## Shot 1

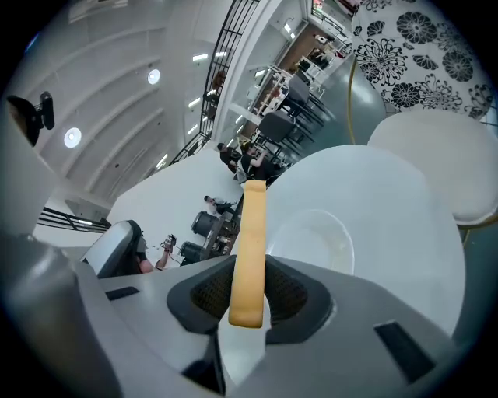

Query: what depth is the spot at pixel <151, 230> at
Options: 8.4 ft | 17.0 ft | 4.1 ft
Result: 8.4 ft
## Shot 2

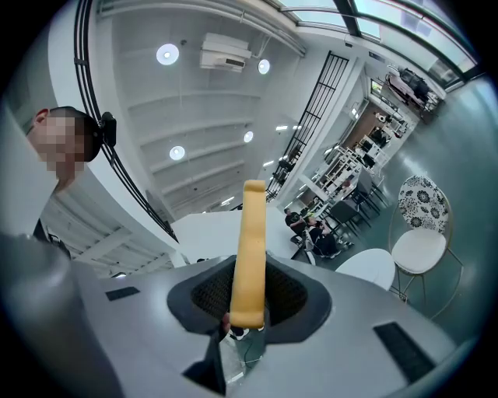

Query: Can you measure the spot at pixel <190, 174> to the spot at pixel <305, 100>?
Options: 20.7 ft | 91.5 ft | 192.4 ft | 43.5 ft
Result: 20.7 ft
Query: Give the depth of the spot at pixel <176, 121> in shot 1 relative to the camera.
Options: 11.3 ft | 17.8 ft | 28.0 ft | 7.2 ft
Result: 17.8 ft
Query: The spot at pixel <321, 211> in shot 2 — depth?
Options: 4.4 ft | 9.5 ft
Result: 9.5 ft
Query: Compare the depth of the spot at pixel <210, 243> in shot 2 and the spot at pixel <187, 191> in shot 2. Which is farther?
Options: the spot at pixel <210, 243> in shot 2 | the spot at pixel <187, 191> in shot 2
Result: the spot at pixel <187, 191> in shot 2
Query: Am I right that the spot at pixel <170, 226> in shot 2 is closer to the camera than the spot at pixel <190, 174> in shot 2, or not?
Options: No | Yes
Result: Yes
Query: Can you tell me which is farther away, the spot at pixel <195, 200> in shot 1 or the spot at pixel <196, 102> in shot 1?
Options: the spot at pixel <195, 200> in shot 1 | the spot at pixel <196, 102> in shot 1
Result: the spot at pixel <196, 102> in shot 1
